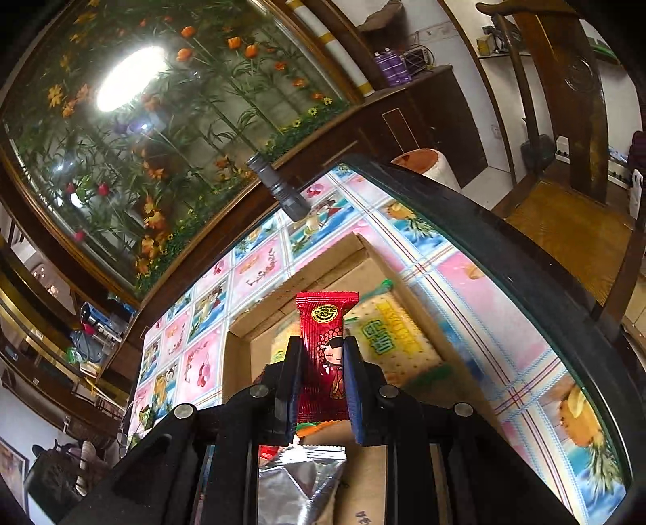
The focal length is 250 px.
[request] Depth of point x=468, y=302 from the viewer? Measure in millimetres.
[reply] 178
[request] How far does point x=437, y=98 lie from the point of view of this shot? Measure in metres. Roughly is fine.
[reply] 0.96
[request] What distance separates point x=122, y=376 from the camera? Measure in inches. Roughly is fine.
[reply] 59
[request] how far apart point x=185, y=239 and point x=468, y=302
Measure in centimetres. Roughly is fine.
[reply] 141
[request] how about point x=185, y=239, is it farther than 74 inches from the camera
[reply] no
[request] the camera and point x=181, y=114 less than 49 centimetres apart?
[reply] no
